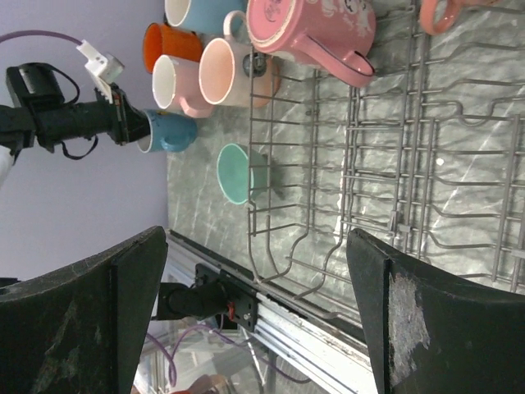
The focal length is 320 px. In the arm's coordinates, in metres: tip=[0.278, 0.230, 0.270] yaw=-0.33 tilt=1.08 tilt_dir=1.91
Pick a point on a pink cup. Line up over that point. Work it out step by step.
Pink cup: at (325, 33)
Going straight down, the gripper lands at: (462, 192)
Offset right in the image ≈ -0.099 m
Offset up in the image ≈ 0.154 m
Image right, in the arm's axes = (cos(yaw), sin(yaw)) = (cos(-0.33), sin(-0.33)) = (0.946, -0.324)
Image up, in the arm's axes = (-sin(yaw), cos(yaw)) = (0.324, 0.946)
Move = offset right × image right + offset up × image up = -0.099 × (0.946, -0.324) + 0.154 × (0.324, 0.946) = (-0.044, 0.178) m
New position = tip + move = (0.278, 0.230) + (-0.044, 0.178) = (0.234, 0.408) m
Distance to move = √((-0.044)² + 0.178²) = 0.183 m
Lined up before moving (within 0.02 m)? 0.183 ≥ 0.02, so no
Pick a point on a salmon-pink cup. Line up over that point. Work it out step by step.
Salmon-pink cup: at (175, 88)
Going straight down, the gripper lands at: (462, 192)
Offset right in the image ≈ -0.364 m
Offset up in the image ≈ 0.138 m
Image right, in the arm's axes = (cos(yaw), sin(yaw)) = (cos(-0.33), sin(-0.33)) = (0.946, -0.324)
Image up, in the arm's axes = (-sin(yaw), cos(yaw)) = (0.324, 0.946)
Move = offset right × image right + offset up × image up = -0.364 × (0.946, -0.324) + 0.138 × (0.324, 0.946) = (-0.300, 0.248) m
New position = tip + move = (0.278, 0.230) + (-0.300, 0.248) = (-0.022, 0.478) m
Distance to move = √((-0.300)² + 0.248²) = 0.389 m
Lined up before moving (within 0.02 m)? 0.389 ≥ 0.02, so no
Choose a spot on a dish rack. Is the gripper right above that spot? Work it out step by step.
Dish rack: at (408, 159)
Going straight down, the gripper lands at: (462, 192)
Offset right in the image ≈ -0.054 m
Offset up in the image ≈ 0.031 m
Image right, in the arm's axes = (cos(yaw), sin(yaw)) = (cos(-0.33), sin(-0.33)) = (0.946, -0.324)
Image up, in the arm's axes = (-sin(yaw), cos(yaw)) = (0.324, 0.946)
Move = offset right × image right + offset up × image up = -0.054 × (0.946, -0.324) + 0.031 × (0.324, 0.946) = (-0.041, 0.047) m
New position = tip + move = (0.278, 0.230) + (-0.041, 0.047) = (0.237, 0.277) m
Distance to move = √((-0.041)² + 0.047²) = 0.062 m
Lined up (within 0.02 m)? 0.062 ≥ 0.02, so no
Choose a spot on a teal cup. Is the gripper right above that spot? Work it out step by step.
Teal cup: at (232, 162)
Going straight down, the gripper lands at: (462, 192)
Offset right in the image ≈ -0.323 m
Offset up in the image ≈ 0.026 m
Image right, in the arm's axes = (cos(yaw), sin(yaw)) = (cos(-0.33), sin(-0.33)) = (0.946, -0.324)
Image up, in the arm's axes = (-sin(yaw), cos(yaw)) = (0.324, 0.946)
Move = offset right × image right + offset up × image up = -0.323 × (0.946, -0.324) + 0.026 × (0.324, 0.946) = (-0.297, 0.129) m
New position = tip + move = (0.278, 0.230) + (-0.297, 0.129) = (-0.019, 0.359) m
Distance to move = √((-0.297)² + 0.129²) = 0.324 m
Lined up (within 0.02 m)? 0.324 ≥ 0.02, so no
